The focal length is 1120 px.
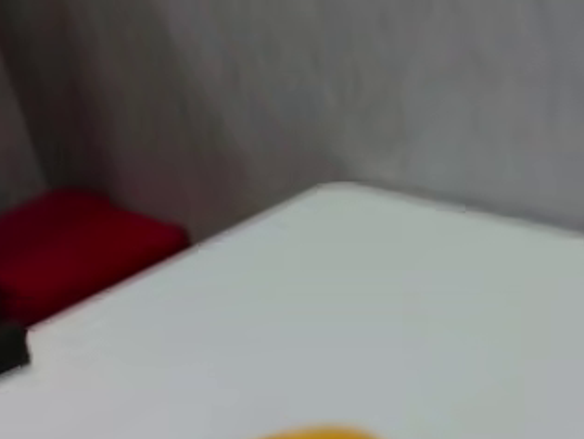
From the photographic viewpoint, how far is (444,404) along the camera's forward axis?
594 mm

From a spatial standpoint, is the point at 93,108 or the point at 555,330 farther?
the point at 93,108

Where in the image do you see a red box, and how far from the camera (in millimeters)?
(63, 250), 1335 millimeters

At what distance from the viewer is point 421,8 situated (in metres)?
0.781

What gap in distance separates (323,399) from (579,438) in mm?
152

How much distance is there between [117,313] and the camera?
0.820 metres

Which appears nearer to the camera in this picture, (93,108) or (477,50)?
(477,50)

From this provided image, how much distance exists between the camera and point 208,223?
1.224m

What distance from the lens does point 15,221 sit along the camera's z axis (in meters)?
1.479

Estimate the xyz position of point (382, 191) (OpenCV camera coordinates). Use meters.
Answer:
(0.074, -0.023, 0.916)

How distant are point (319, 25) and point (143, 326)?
282mm

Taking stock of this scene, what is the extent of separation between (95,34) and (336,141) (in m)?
0.416

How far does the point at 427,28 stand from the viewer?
785 millimetres

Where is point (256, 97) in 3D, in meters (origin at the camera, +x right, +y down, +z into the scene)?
(-0.032, -0.112, 1.021)

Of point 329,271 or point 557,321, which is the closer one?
point 557,321

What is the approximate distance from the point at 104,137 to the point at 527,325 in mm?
810

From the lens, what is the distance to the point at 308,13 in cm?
89.4

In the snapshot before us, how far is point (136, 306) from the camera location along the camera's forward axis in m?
0.822
